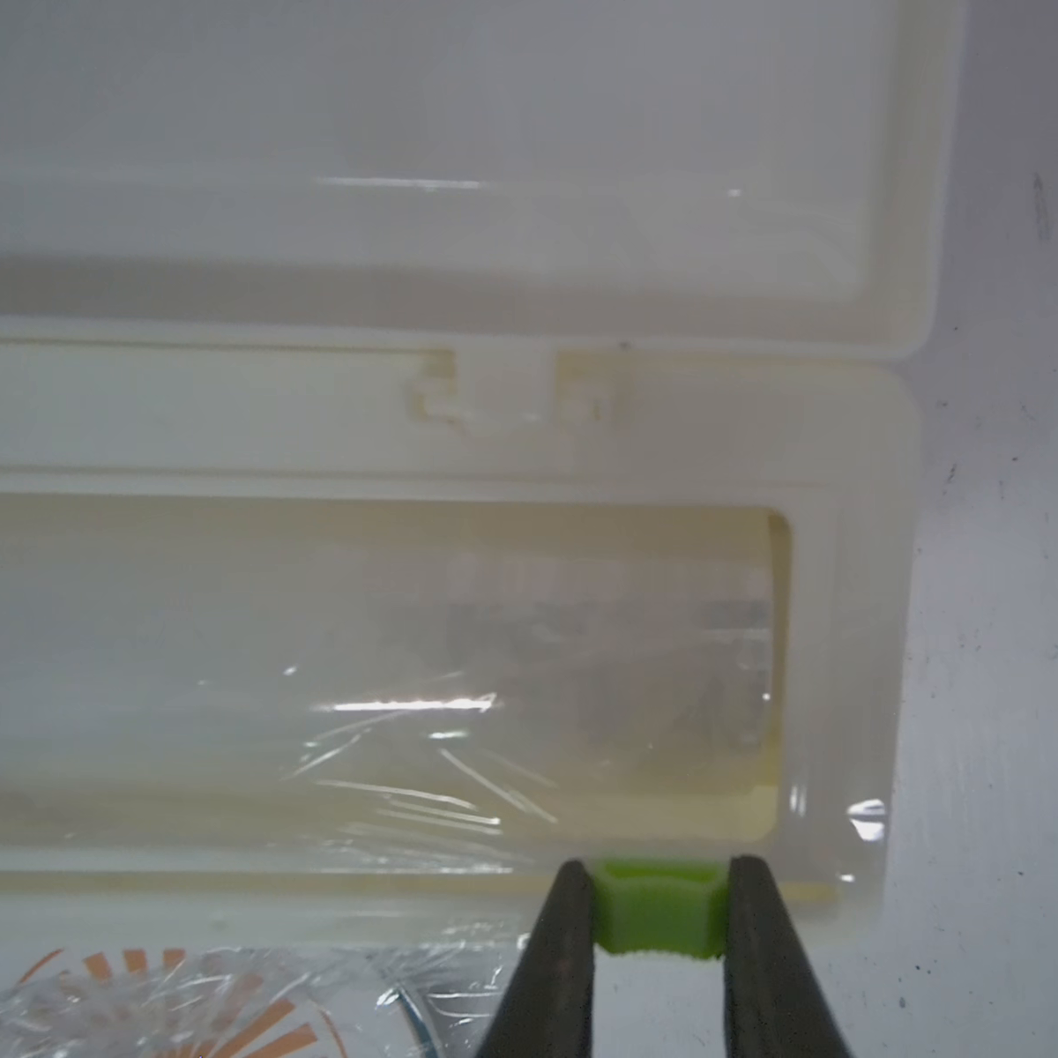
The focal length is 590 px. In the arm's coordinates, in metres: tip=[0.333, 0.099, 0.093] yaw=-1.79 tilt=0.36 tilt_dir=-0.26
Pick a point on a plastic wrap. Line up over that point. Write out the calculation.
Plastic wrap: pixel (103, 1004)
Where the gripper would land: (614, 694)
Error right in the picture ~ -0.154 m
Error up in the picture ~ -0.091 m
Picture right, in the arm's axes = (cos(yaw), sin(yaw)) = (cos(-1.79), sin(-1.79)) = (-0.217, -0.976)
Picture up, in the arm's axes = (-sin(yaw), cos(yaw)) = (0.976, -0.217)
Move = error right * picture right + error up * picture up = -0.154 * (-0.217, -0.976) + (-0.091) * (0.976, -0.217) = (-0.055, 0.170) m
Target = tip + move = (0.333, 0.099) + (-0.055, 0.170) = (0.278, 0.269) m
Distance to move = sqrt((-0.055)**2 + 0.170**2) = 0.179 m
Lined up before moving (within 0.02 m)? 0.179 >= 0.02, so no
